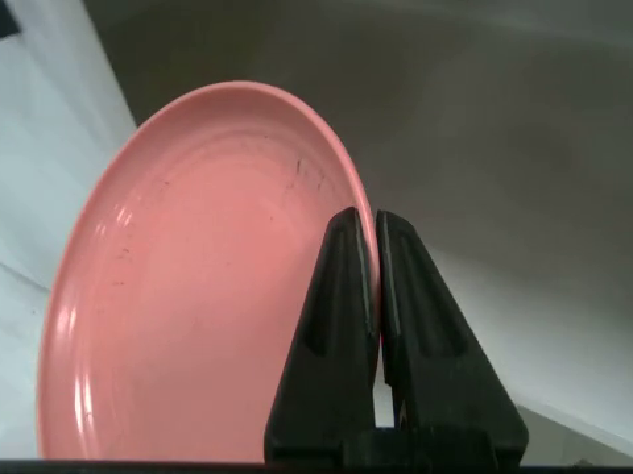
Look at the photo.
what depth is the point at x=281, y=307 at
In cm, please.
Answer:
14.6 cm
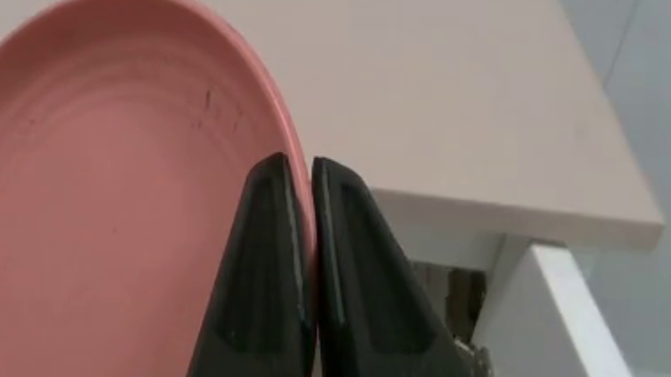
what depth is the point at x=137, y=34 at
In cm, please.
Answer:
15.7 cm
